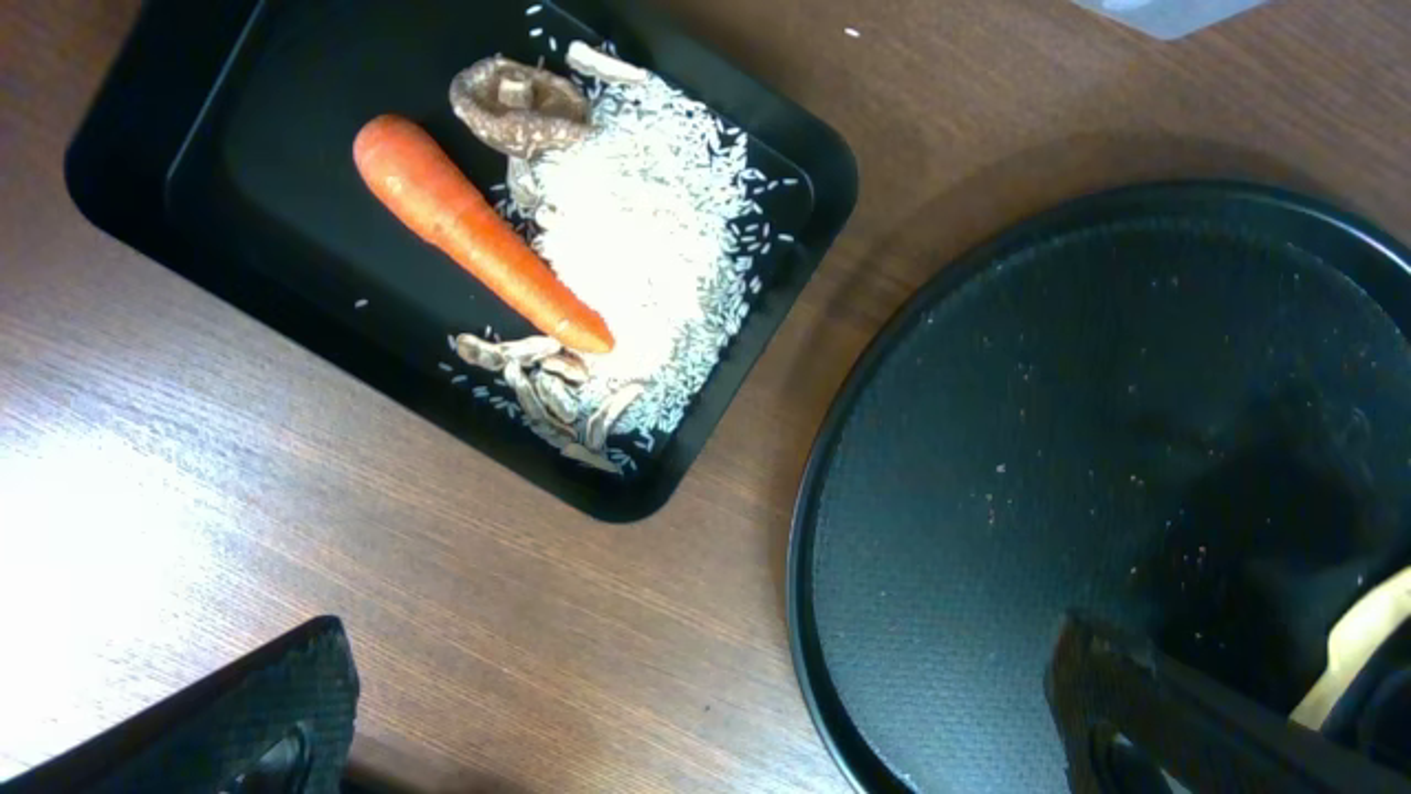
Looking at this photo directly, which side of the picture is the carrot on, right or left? left
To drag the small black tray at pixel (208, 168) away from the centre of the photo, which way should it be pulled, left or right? left
